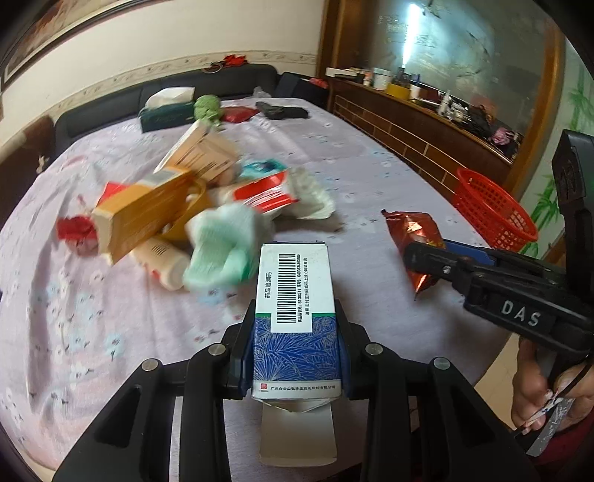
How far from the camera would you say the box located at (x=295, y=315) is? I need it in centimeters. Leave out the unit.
9.4

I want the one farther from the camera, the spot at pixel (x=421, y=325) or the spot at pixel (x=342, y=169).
spot at pixel (x=342, y=169)

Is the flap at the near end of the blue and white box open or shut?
The flap is open and hanging down.

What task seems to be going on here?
Someone seems to be using hand-held grippers to pick up and sort a pile of mixed items on a bed.

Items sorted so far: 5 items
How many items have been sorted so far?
5 items

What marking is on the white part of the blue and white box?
It has a black barcode with small printed text beside it.

